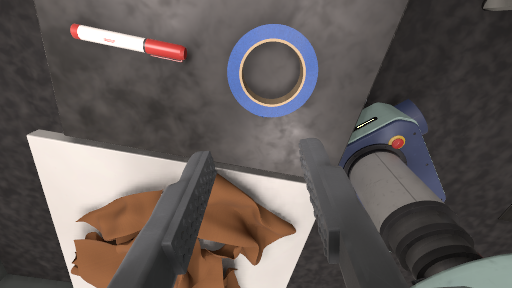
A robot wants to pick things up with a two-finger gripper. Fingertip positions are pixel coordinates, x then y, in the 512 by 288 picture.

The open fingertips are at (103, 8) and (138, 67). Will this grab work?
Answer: Yes

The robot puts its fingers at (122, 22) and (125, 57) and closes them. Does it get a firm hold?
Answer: Yes

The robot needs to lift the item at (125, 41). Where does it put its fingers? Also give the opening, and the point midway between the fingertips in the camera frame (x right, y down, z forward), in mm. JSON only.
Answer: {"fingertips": [[132, 24], [134, 58]], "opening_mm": 40, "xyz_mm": [-156, -129, 290]}

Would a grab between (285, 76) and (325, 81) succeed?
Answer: Yes

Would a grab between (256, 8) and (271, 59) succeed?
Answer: Yes

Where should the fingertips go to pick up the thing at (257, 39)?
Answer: [[222, 82], [253, 76]]

